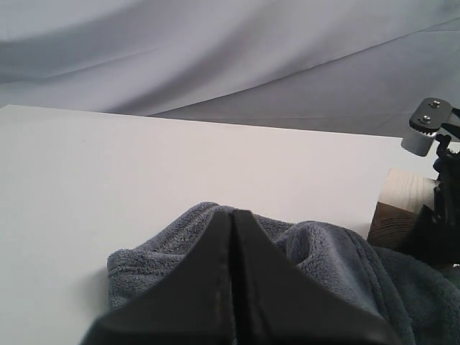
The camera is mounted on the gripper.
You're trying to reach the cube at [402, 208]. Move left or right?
right
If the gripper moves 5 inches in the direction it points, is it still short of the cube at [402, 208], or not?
Yes.
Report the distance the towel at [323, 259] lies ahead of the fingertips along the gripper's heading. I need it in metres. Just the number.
0.131
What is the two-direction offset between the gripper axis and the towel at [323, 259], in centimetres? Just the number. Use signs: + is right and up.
7.3, -10.1
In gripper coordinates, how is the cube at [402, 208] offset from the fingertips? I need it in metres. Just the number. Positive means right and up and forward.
0.156, -0.086, 0.186
